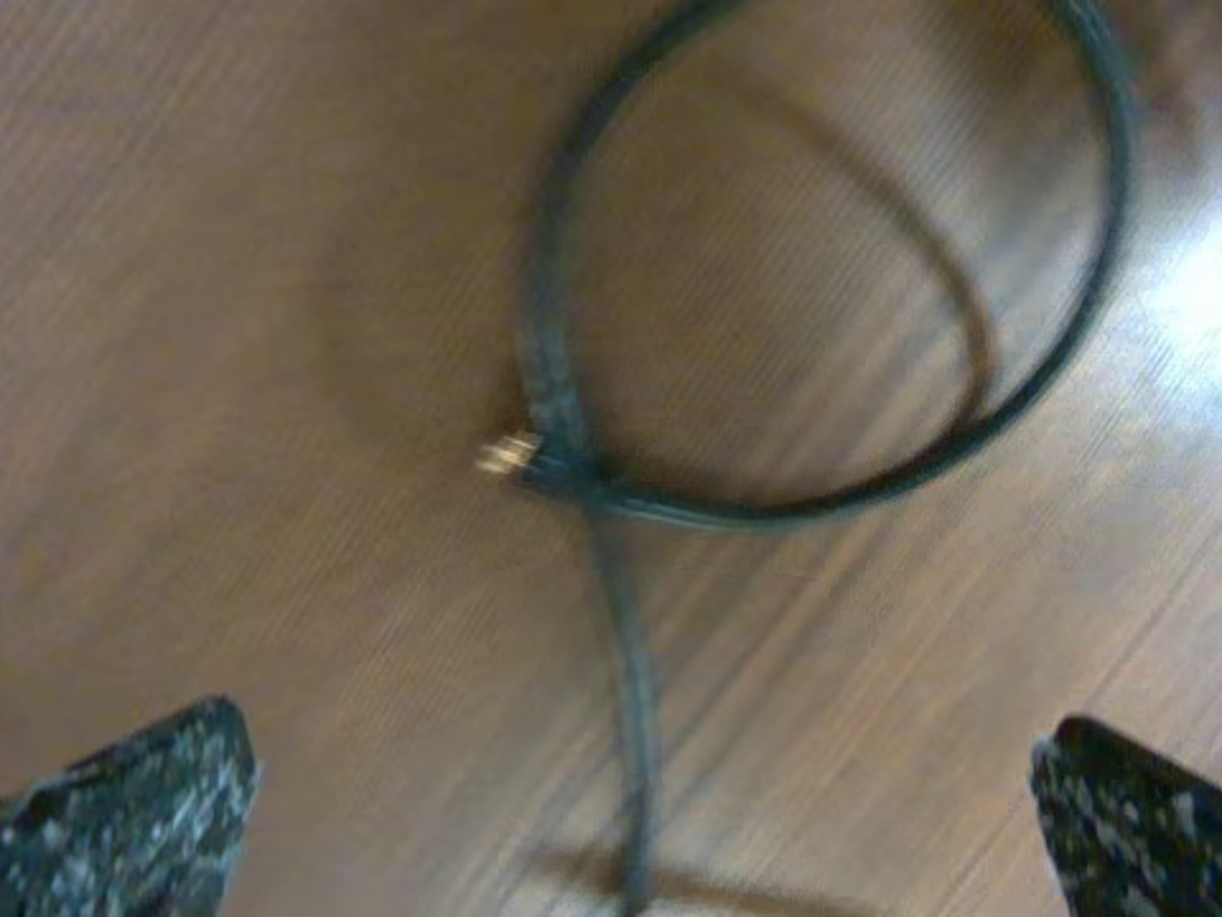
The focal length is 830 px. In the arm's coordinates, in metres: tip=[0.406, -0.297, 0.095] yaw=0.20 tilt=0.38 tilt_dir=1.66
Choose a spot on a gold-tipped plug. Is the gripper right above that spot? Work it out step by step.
Gold-tipped plug: pixel (505, 457)
Where the gripper would land: (640, 567)
Error right in the image ~ -0.032 m
Error up in the image ~ 0.026 m
Image right, in the arm's axes = (cos(yaw), sin(yaw)) = (cos(0.20), sin(0.20)) = (0.980, 0.199)
Image up, in the arm's axes = (-sin(yaw), cos(yaw)) = (-0.199, 0.980)
Move = error right * image right + error up * image up = -0.032 * (0.980, 0.199) + 0.026 * (-0.199, 0.980) = (-0.037, 0.019) m
Target = tip + move = (0.406, -0.297) + (-0.037, 0.019) = (0.369, -0.278) m
Length of the move = sqrt((-0.037)**2 + 0.019**2) = 0.042 m
Lined up (within 0.02 m)? 0.042 >= 0.02, so no
